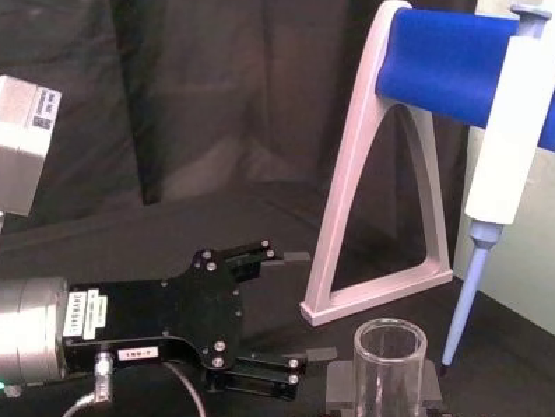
Distance of the point at 127,393 from the lens, in mm? A rough figure will do. Leave out the unit.
430
Tell me the distance from the camera to the point at 522,149. Report lengths in mm. A rough figure will do. Leave out the unit.
287
Could you estimate how far the point at 429,174 is from the camera, in mm? A rough figure will do. Leave out the unit.
496
need distance the point at 393,70 to the point at 127,393
Report lengths in mm. A rough figure will do. Leave out the unit.
318
Give the 3D distance separating the point at 344,84 and the point at 81,403. Report lengths in mm. A rough figure will do. Leave out the unit.
598
From where the camera is, is the point at 176,228 the more distant one compared to the point at 81,403? Yes or no?
yes
Distance of the point at 522,149 relative to the point at 176,228, in mm? A rough figure will do. Leave out the unit.
491
